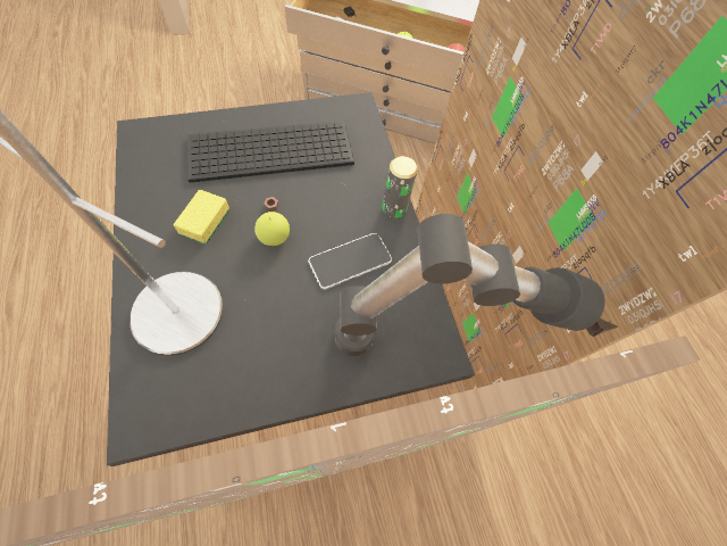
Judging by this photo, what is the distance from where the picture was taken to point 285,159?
2.894ft

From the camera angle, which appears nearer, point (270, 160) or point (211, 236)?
point (211, 236)

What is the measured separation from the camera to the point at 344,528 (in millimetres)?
1212

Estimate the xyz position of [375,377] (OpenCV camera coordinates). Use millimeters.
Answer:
(21, 180, 697)

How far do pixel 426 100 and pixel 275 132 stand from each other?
981mm

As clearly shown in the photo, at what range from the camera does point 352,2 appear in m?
1.592

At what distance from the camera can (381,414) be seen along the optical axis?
10.71 inches

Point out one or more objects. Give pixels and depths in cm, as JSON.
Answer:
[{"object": "keyboard", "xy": [267, 150], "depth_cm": 89.0}, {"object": "phone", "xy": [349, 261], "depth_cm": 78.8}, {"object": "sponge", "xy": [201, 217], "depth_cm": 77.8}, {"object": "can", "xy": [399, 187], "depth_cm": 75.8}]

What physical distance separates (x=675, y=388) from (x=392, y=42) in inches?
63.74

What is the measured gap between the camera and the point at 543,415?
4.601 feet

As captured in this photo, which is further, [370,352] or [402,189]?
[402,189]

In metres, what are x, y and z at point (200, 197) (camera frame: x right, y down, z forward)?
(-0.324, -0.150, 0.799)

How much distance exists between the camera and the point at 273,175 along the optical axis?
88.1 cm

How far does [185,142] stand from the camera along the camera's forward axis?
0.907 m

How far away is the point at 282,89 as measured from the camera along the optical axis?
2.054 m

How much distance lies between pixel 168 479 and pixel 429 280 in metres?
0.310

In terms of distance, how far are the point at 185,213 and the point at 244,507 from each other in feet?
3.070

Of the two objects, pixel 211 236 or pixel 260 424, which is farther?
pixel 211 236
